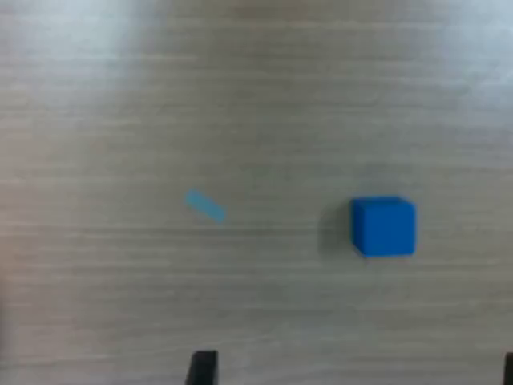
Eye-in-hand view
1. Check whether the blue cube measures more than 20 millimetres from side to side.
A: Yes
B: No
A: Yes
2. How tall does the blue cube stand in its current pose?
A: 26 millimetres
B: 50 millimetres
A: 26 millimetres
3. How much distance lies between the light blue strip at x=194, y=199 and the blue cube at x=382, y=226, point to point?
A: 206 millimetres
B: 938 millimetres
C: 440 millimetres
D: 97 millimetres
D: 97 millimetres
